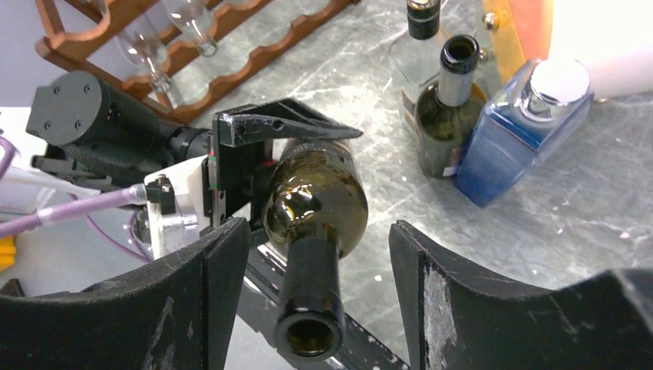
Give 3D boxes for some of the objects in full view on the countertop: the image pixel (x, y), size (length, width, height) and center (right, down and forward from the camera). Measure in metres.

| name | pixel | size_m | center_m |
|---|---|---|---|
| clear glass bottle | [544, 102] | [0.057, 0.055, 0.310] | [0.183, -0.026, 0.352] |

